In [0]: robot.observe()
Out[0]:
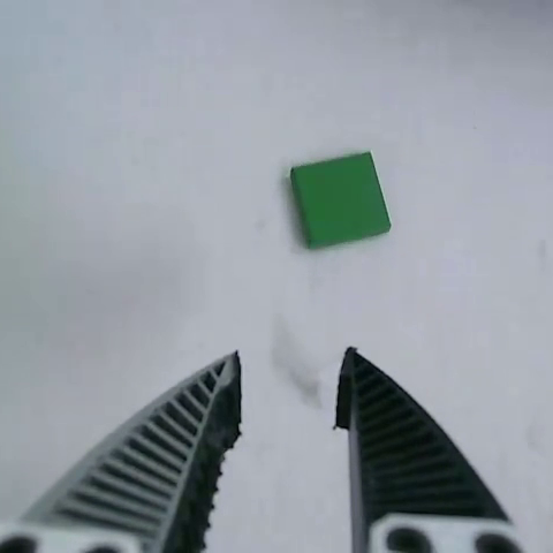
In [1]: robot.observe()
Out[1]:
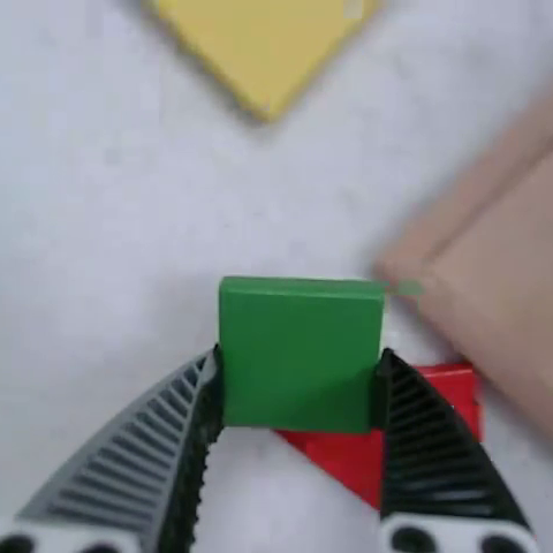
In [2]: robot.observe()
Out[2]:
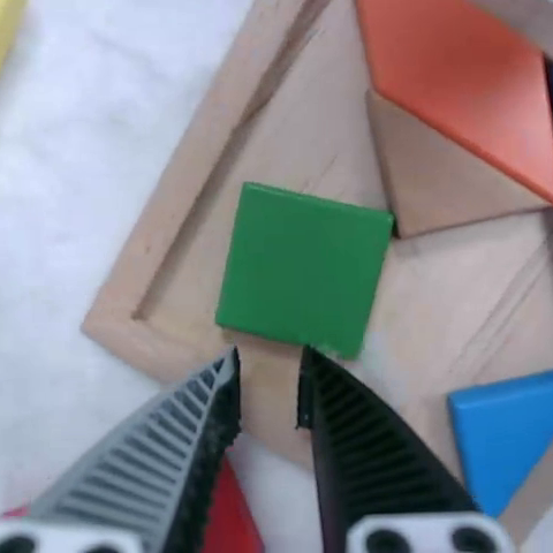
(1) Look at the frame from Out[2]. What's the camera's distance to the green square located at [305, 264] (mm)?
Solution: Roughly 124 mm.
